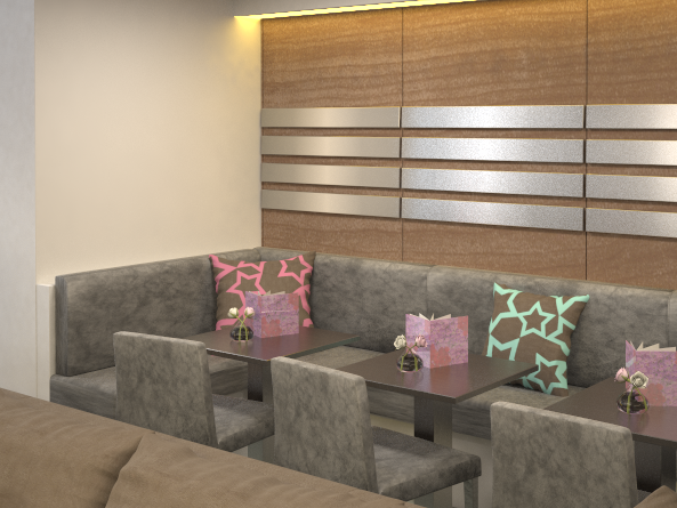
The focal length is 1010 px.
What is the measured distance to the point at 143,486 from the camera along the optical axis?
247 centimetres

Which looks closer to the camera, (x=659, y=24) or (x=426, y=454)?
(x=426, y=454)

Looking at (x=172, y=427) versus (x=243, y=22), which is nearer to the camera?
(x=172, y=427)

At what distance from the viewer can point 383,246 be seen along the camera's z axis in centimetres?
464

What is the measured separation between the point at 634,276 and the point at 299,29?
6.62 feet

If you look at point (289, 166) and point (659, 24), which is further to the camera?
point (289, 166)

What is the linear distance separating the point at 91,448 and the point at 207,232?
2.25 m

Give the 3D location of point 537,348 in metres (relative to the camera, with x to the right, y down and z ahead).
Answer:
(0.74, 0.35, 3.80)

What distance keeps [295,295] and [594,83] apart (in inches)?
56.2

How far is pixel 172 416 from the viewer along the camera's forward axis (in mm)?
3411

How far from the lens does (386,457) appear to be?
311 cm

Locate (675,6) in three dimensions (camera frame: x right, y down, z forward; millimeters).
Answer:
(1254, -917, 3628)

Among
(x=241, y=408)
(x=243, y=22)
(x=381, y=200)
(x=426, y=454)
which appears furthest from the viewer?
(x=243, y=22)

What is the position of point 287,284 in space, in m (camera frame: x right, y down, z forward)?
(-0.23, 0.13, 4.54)

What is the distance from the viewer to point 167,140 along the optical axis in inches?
181

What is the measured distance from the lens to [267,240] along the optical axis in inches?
201

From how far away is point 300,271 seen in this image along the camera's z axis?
4.61m

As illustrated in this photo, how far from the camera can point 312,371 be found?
9.71 ft

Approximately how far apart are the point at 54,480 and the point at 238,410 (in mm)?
1022

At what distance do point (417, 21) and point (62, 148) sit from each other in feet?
5.28

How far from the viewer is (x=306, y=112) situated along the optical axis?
483 centimetres

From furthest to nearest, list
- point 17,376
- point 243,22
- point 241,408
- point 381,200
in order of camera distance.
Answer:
1. point 243,22
2. point 381,200
3. point 17,376
4. point 241,408

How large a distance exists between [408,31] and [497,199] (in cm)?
86
